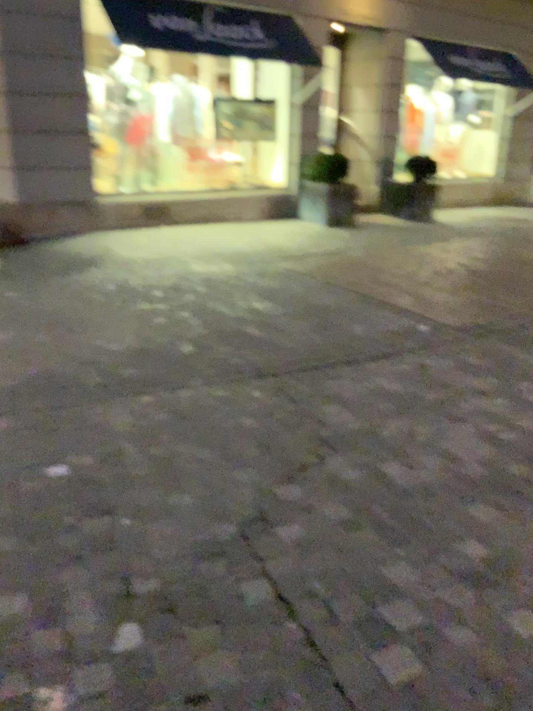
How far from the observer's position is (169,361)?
3553mm

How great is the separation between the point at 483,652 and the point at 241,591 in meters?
0.68

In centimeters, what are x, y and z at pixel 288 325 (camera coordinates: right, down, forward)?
(17, -16, 429)

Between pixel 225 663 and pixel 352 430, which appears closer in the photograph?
pixel 225 663

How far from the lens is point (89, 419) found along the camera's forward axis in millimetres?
2820

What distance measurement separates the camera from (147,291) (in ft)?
16.1

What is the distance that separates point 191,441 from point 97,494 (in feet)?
1.73

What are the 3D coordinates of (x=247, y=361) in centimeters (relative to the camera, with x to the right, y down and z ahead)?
(-11, 8, 361)

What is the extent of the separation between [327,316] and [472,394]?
1497mm

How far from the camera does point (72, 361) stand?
3486 mm

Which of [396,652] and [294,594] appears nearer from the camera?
[396,652]

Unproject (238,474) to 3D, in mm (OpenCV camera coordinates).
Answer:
(-106, 508, 2400)

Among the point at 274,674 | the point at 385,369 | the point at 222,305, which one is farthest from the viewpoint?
the point at 222,305

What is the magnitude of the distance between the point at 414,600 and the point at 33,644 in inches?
42.0

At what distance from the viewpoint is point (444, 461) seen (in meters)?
2.56

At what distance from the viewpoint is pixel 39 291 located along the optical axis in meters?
4.78

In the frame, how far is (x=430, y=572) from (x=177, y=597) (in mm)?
784

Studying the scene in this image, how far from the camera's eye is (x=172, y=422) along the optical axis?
2820 mm

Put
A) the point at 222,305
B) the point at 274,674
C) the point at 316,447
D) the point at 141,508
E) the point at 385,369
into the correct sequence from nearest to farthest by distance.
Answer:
1. the point at 274,674
2. the point at 141,508
3. the point at 316,447
4. the point at 385,369
5. the point at 222,305

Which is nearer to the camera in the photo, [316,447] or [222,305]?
[316,447]

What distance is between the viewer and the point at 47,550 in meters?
1.94

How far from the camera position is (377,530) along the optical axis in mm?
2082

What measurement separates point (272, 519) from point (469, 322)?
2.93 m
